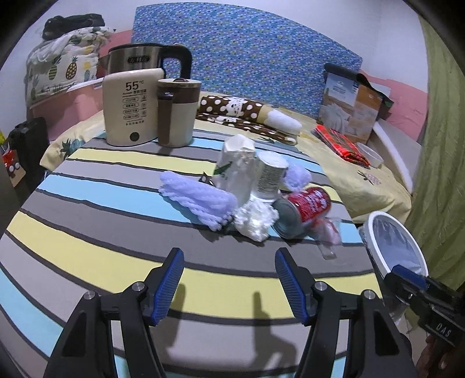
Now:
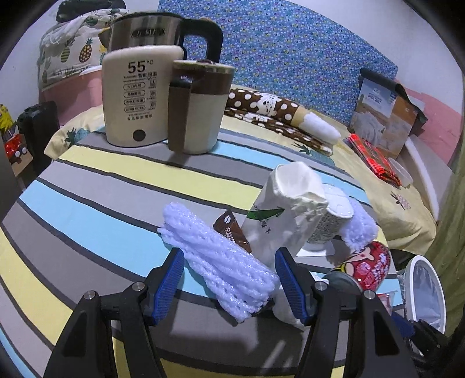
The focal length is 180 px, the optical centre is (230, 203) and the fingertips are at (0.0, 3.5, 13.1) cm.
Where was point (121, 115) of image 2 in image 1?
[120, 122]
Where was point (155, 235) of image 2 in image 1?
[156, 193]
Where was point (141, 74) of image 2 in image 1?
[135, 91]
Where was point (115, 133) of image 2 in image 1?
[115, 137]
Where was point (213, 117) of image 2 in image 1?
[188, 119]
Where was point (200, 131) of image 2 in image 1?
[179, 131]
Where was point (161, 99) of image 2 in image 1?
[150, 109]
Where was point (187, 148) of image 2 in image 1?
[171, 143]
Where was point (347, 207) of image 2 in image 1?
[282, 162]
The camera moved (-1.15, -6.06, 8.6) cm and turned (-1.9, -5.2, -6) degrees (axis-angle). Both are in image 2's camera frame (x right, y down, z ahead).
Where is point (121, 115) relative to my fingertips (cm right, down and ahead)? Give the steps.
Match in image 1: (120, 122)
Lens distortion: too large to triangulate
Estimated depth ≈ 20.3 cm
Right of the camera ≈ -16.1 cm
Down from the camera ≈ -13.0 cm
Offset = (right, down, depth) − fingertips = (-16.1, -13.0, 20.3) − (0.0, 3.5, 13.1) = (-16.1, -16.5, 7.2) cm
Between the fingers? no
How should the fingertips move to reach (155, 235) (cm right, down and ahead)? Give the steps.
Match in image 1: (156, 193)
Lens distortion: too large to triangulate
Estimated depth ≈ 15.3 cm
Right of the camera ≈ -7.0 cm
Down from the camera ≈ 2.9 cm
Offset = (right, down, depth) − fingertips = (-7.0, 2.9, 15.3) − (0.0, 3.5, 13.1) = (-7.0, -0.6, 2.2) cm
Between the fingers? no
